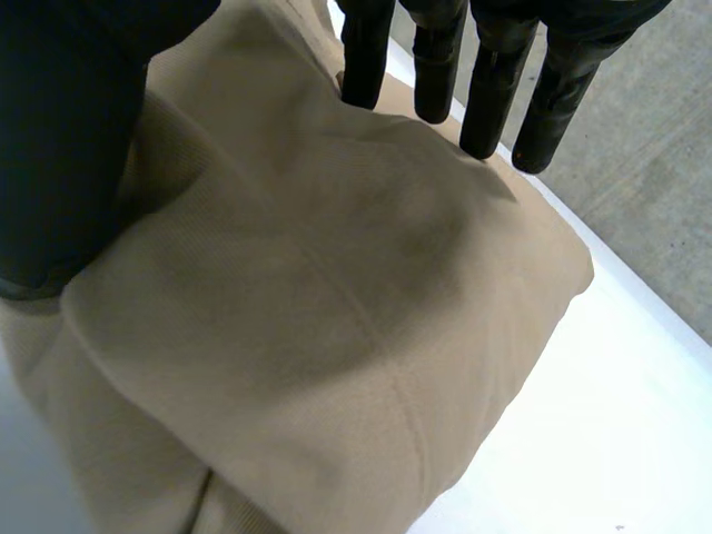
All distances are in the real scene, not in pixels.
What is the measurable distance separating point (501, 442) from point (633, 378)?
0.589ft

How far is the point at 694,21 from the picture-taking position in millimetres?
552

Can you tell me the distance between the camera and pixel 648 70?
1.919 ft

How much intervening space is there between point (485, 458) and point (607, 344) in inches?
7.87

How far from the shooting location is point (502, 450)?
0.157 meters

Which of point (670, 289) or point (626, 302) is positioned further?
point (670, 289)

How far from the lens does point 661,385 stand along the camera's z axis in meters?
0.305

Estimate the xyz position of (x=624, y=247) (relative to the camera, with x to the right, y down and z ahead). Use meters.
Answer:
(0.381, -0.022, 0.609)

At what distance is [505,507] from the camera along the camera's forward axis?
0.455ft

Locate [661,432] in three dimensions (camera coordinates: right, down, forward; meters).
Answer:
(0.177, 0.097, 0.249)

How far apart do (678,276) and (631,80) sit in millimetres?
274

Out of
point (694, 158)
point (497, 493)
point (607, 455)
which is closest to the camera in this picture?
point (497, 493)

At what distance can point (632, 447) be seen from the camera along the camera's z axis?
216 millimetres

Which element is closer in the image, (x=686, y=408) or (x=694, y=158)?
(x=686, y=408)

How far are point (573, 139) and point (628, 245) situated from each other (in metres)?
0.174

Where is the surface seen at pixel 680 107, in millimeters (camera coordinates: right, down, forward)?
(426, -203, 563)

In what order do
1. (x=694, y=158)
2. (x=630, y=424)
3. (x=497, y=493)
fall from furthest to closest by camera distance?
(x=694, y=158), (x=630, y=424), (x=497, y=493)

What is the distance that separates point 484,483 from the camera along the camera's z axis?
14.1cm

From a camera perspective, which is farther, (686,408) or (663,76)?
(663,76)

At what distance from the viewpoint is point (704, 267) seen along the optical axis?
551 millimetres

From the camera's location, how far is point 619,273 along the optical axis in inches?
20.41

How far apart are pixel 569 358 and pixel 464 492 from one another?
0.462ft

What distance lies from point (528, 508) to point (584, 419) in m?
0.082
